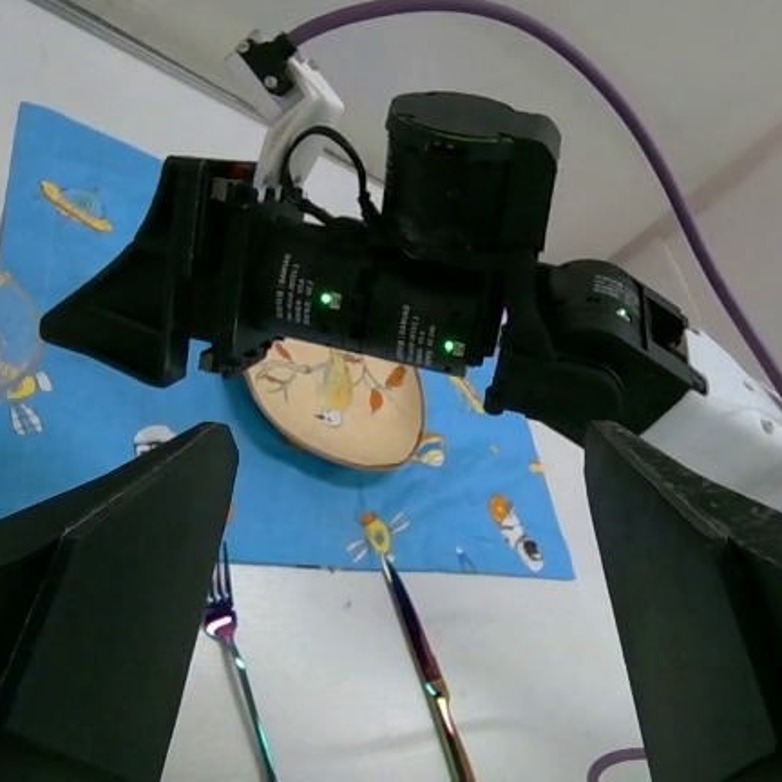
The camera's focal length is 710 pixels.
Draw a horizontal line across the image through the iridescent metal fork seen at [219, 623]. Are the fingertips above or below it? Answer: above
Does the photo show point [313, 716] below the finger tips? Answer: yes
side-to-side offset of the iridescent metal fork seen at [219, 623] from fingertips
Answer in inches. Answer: left 4.9 in
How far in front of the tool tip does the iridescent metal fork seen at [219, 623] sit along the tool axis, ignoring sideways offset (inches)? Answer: roughly 2.6 in
